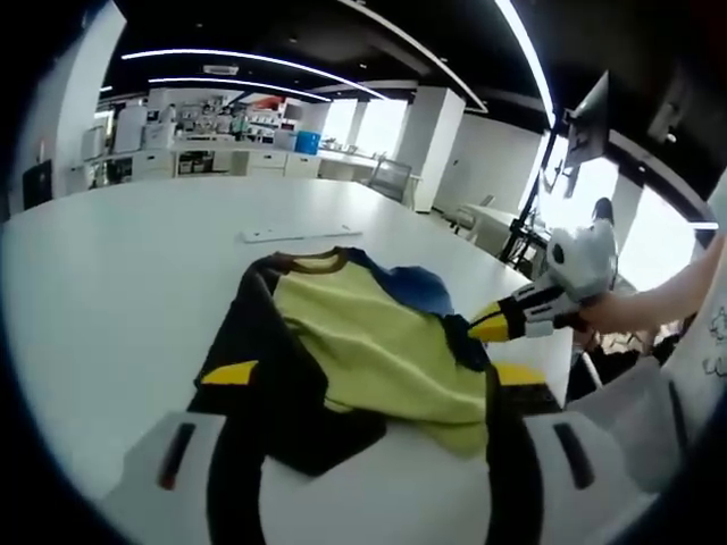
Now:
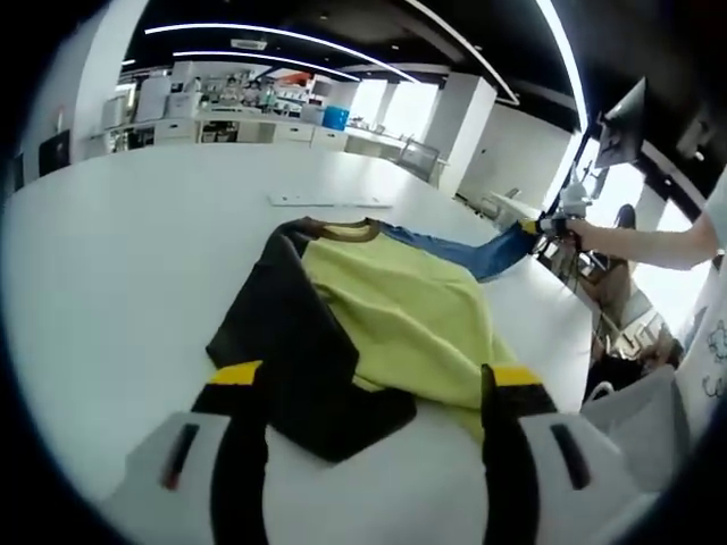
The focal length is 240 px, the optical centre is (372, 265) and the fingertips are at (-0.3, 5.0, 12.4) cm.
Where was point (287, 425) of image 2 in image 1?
[268, 442]
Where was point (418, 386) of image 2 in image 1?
[387, 406]
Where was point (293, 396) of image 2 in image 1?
[272, 419]
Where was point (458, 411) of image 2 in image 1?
[430, 427]
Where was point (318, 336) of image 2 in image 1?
[290, 364]
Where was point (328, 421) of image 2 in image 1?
[305, 439]
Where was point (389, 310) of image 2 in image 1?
[355, 338]
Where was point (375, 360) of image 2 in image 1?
[344, 385]
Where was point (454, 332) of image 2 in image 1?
[420, 355]
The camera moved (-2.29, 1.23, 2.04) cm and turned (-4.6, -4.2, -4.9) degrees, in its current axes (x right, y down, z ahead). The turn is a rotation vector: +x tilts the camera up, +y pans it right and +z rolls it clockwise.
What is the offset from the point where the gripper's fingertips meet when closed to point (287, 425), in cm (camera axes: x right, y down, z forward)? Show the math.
Same point in image 1: (268, 442)
Lens distortion: too large to triangulate
Depth by eye ≈ 13.2 cm
Right of the camera ≈ -6.0 cm
Down from the camera ≈ 11.2 cm
Offset = (right, down, depth) - fingertips = (-6.0, 11.2, 13.2) - (-0.3, 5.0, 12.4) = (-5.7, 6.2, 0.8) cm
Between the fingers? no
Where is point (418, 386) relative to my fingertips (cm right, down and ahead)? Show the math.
Same point in image 1: (387, 406)
Lens distortion: too large to triangulate
Depth by eye ≈ 17.4 cm
Right of the camera ≈ 3.7 cm
Down from the camera ≈ 9.9 cm
Offset = (right, down, depth) - fingertips = (3.7, 9.9, 17.4) - (-0.3, 5.0, 12.4) = (4.0, 4.9, 5.0) cm
Between the fingers? no
